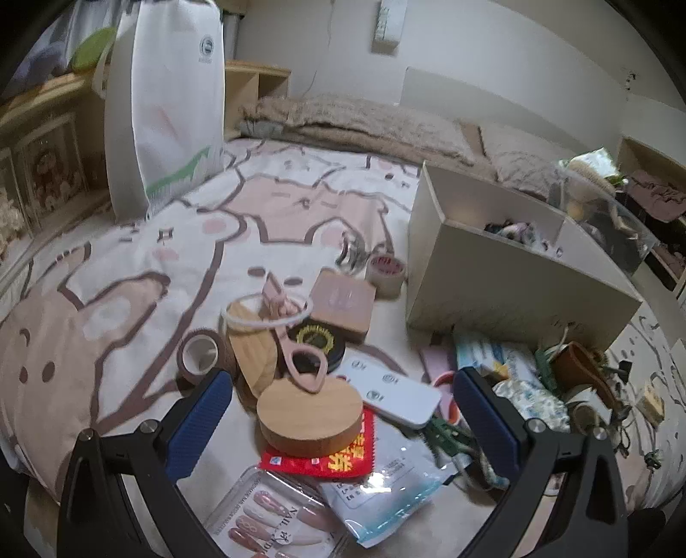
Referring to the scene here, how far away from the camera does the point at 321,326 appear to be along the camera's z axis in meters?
0.223

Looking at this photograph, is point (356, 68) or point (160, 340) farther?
point (356, 68)

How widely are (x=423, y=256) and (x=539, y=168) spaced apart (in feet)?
3.076

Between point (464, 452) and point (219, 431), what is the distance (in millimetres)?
167

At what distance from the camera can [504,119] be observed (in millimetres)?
889

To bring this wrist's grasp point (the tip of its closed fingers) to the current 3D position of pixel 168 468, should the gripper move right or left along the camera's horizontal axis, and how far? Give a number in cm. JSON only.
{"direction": "left", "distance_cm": 5.0}

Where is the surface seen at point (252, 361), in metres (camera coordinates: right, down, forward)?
(-0.062, 0.047, 0.174)

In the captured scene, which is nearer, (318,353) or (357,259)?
(318,353)

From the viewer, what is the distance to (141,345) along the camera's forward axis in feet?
0.586

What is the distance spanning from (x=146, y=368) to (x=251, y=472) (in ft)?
0.393

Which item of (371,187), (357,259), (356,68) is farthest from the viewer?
(356,68)

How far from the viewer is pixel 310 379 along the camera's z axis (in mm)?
173

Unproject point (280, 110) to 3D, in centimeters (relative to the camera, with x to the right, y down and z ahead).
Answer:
(-22.0, -67.8, 78.5)

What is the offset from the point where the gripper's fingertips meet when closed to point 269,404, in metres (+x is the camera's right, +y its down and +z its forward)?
(-0.043, 0.034, 0.019)

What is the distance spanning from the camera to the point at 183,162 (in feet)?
1.133

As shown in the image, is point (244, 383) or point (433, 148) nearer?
point (244, 383)

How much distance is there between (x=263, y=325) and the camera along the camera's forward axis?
19.3 cm

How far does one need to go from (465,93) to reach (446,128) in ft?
1.168

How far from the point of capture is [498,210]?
0.384 meters

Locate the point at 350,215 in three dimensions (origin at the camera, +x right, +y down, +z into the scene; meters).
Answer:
(0.018, -0.133, 0.434)

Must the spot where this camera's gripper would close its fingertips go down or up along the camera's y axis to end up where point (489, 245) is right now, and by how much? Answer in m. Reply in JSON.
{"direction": "up", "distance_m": 0.073}

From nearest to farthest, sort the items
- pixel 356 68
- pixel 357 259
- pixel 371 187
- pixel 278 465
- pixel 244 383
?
pixel 278 465
pixel 244 383
pixel 357 259
pixel 371 187
pixel 356 68

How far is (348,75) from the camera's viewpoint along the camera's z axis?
3.108ft

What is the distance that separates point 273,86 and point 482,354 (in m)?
1.440

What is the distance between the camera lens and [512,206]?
0.371 metres

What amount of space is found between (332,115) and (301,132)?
0.122 m

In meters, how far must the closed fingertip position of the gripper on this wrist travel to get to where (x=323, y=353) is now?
0.054
